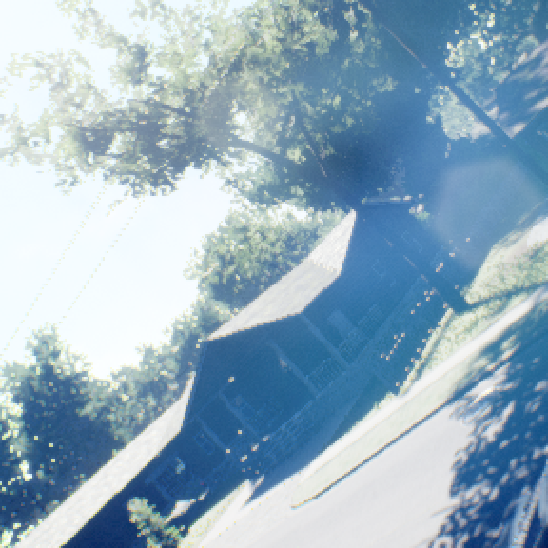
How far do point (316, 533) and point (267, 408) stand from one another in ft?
73.8

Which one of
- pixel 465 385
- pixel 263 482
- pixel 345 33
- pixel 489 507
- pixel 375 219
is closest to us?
pixel 489 507

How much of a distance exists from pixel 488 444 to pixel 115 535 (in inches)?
1686

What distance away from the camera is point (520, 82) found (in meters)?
26.9

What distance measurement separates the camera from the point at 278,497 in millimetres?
24937

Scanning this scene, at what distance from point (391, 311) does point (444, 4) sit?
3324 centimetres

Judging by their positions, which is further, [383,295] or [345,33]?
[345,33]

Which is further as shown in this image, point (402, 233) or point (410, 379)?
point (402, 233)

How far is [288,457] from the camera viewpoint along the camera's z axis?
30.7 m

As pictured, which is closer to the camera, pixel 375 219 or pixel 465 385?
pixel 465 385

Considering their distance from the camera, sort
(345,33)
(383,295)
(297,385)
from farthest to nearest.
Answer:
1. (345,33)
2. (297,385)
3. (383,295)

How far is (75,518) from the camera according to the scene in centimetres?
4944

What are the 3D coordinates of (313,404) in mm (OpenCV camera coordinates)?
(2024, 5835, 30297)

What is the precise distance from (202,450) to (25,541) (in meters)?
16.0

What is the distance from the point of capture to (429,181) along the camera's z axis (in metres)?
54.2

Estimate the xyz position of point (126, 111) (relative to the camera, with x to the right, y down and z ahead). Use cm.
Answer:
(-600, -682, 2516)

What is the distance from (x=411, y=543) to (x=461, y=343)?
9559 mm

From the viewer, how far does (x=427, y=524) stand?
39.2 feet

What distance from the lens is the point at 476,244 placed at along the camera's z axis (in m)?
32.2

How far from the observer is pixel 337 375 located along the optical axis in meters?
31.0

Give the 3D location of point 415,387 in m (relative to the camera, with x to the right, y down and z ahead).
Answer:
(4.69, 3.52, 20.38)

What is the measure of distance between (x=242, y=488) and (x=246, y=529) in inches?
405

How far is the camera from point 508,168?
45.8m
